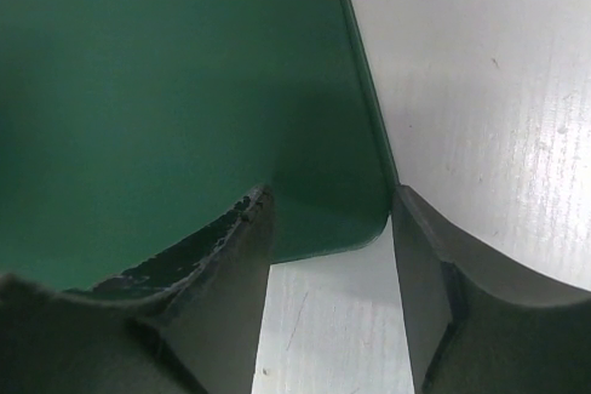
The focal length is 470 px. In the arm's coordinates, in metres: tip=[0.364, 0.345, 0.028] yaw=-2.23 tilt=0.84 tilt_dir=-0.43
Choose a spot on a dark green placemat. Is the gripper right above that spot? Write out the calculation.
Dark green placemat: pixel (156, 58)
Spot straight below the gripper: (337, 192)
Error right in the image ≈ -0.065 m
Error up in the image ≈ 0.045 m
Image right, in the arm's axes = (cos(yaw), sin(yaw)) = (cos(-2.23), sin(-2.23)) = (-0.612, -0.790)
Image up, in the arm's axes = (-sin(yaw), cos(yaw)) = (0.790, -0.612)
Move = error right * image right + error up * image up = -0.065 * (-0.612, -0.790) + 0.045 * (0.790, -0.612) = (0.075, 0.024) m
Target = tip + move = (0.364, 0.345) + (0.075, 0.024) = (0.439, 0.369) m
Length of the move = sqrt(0.075^2 + 0.024^2) = 0.079 m
Lined up (within 0.02 m)? 0.079 >= 0.02, so no
